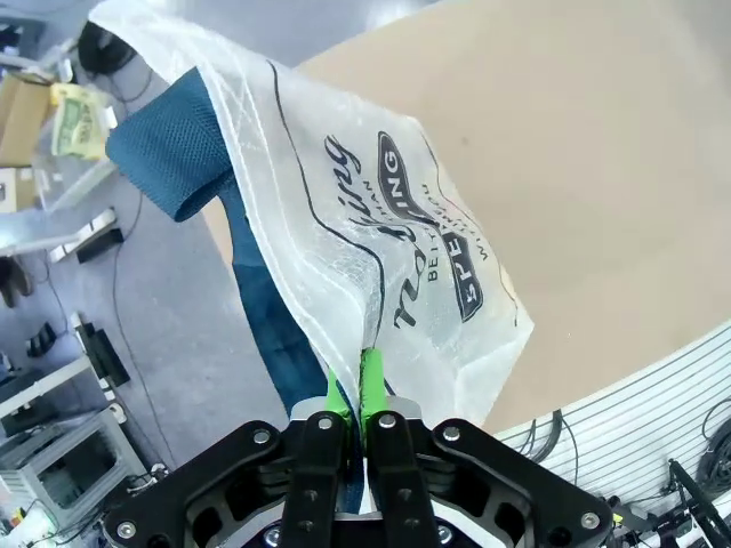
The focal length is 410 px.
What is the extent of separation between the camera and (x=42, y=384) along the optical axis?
133.2cm

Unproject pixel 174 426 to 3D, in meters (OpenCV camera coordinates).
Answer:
(-0.894, 0.687, 1.718)

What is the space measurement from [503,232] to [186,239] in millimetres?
1305

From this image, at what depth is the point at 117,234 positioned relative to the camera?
4.981 feet

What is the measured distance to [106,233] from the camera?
4.992 ft

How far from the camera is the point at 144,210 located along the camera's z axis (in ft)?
4.87

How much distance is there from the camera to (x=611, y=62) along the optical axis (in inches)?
17.06

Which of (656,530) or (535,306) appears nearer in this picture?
(535,306)

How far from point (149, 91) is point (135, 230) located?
56.2cm

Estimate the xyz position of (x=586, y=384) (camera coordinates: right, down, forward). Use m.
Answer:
(0.326, 0.154, 0.538)

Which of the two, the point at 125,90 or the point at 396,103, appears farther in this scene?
the point at 125,90

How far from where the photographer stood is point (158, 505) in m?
0.07

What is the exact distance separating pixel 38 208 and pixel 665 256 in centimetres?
235.5

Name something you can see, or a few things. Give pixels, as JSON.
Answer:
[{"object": "navy mesh handle", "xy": [170, 150]}]

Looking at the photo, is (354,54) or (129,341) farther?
(129,341)

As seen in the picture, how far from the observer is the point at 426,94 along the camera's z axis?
0.48 m

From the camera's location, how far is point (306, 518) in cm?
7.4

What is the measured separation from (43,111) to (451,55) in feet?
5.05
